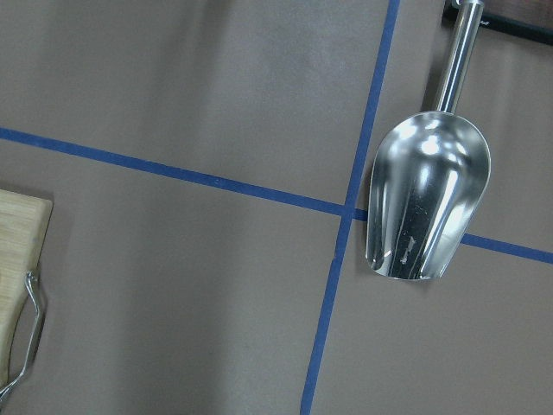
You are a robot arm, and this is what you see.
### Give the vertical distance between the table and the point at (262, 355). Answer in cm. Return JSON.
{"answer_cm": 0.0}

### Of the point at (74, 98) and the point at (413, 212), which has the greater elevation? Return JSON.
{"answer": "point at (413, 212)"}

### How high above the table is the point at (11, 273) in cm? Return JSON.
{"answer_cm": 1.7}

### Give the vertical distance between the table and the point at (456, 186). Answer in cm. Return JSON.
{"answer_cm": 3.8}

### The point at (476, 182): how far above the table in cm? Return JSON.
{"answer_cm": 4.1}

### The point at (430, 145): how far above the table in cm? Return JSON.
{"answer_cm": 4.1}

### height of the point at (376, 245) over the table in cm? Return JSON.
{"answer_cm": 1.6}

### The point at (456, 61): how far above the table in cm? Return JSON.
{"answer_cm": 4.6}

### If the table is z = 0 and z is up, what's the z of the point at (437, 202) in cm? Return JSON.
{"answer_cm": 3.4}

